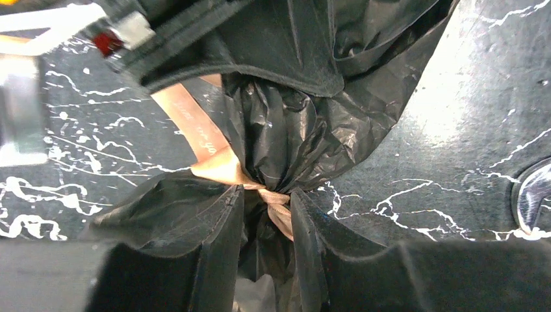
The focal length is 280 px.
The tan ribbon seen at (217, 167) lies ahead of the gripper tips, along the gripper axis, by 2 centimeters.
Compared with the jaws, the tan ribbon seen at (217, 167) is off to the left.
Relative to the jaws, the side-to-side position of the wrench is 15 centimeters right.
